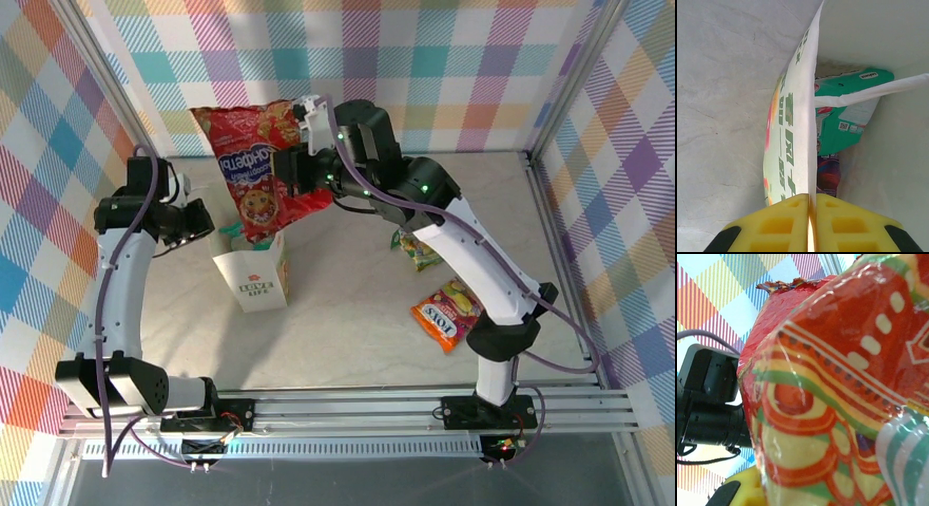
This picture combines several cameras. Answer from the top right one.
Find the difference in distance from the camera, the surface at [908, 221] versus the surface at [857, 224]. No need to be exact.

Roughly 13 cm

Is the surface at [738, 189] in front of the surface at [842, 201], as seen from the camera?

No

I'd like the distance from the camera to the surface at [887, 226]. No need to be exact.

Roughly 6 cm

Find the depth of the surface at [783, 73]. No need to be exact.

Roughly 34 cm

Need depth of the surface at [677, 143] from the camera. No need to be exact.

Roughly 29 cm

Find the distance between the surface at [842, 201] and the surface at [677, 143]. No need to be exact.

Roughly 29 cm

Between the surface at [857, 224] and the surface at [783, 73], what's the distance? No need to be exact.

Roughly 30 cm

